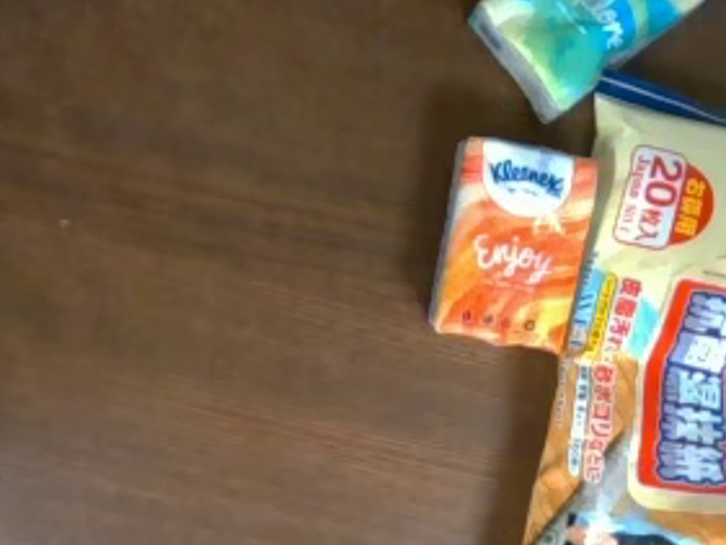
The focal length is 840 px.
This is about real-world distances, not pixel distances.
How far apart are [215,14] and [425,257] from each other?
0.407 ft

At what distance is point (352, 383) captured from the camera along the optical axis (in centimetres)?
33.9

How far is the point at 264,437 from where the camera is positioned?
0.337 m

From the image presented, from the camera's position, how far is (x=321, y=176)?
338 millimetres

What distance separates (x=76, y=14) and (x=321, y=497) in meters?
0.210

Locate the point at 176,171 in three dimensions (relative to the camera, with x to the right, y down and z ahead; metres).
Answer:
(-0.072, -0.038, 0.335)

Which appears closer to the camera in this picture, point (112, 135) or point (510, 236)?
point (510, 236)

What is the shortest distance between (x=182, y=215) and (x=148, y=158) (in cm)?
2.5

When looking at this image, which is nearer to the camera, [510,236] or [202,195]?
[510,236]

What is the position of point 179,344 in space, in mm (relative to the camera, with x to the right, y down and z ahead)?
(-72, 29, 336)

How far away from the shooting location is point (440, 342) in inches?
13.39

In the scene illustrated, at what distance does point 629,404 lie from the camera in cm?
33.2

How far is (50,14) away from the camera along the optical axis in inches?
13.11

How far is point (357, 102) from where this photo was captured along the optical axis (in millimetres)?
338

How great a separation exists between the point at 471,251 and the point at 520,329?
3.6 centimetres

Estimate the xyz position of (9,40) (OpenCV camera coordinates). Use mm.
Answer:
(-133, -87, 332)

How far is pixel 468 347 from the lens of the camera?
1.118 ft

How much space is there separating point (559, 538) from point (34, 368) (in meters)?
0.216

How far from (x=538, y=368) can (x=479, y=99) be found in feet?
0.367

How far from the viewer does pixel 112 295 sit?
0.334 meters

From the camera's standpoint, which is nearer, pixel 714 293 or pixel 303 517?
pixel 714 293
